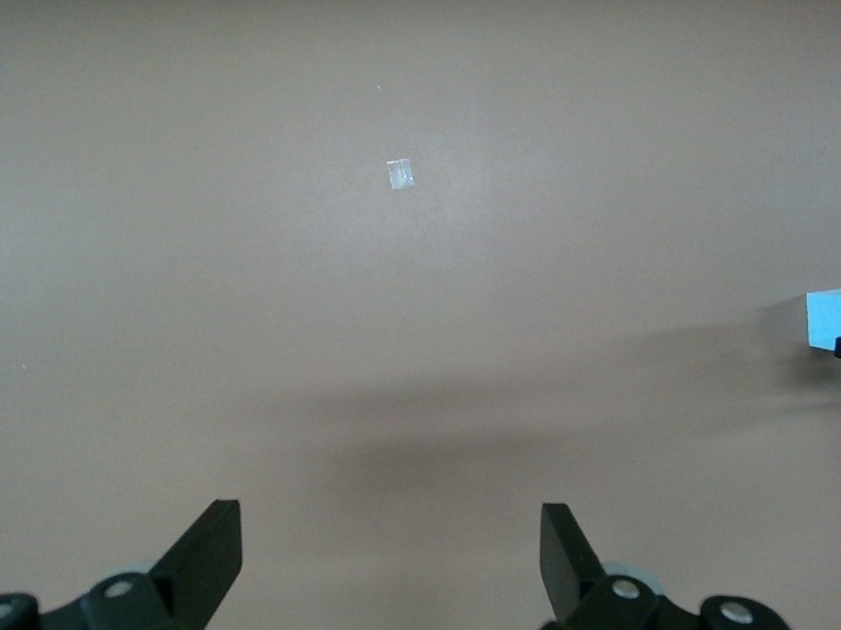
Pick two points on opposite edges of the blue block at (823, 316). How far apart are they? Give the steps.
Real size ≈ 6.1 cm
Edge pixels: (823, 292), (823, 348)
Apparent size = 348 − 292 = 56 px
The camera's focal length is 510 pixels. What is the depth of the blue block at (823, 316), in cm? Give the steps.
Depth = focal length × real size ÷ apparent size = 510 × 6.1 ÷ 56 = 55.6 cm
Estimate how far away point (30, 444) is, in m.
0.575
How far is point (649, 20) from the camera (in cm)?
50.8
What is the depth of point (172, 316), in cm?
55.3
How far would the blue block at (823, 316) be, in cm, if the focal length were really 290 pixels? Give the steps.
Depth = focal length × real size ÷ apparent size = 290 × 6.1 ÷ 56 = 31.6 cm
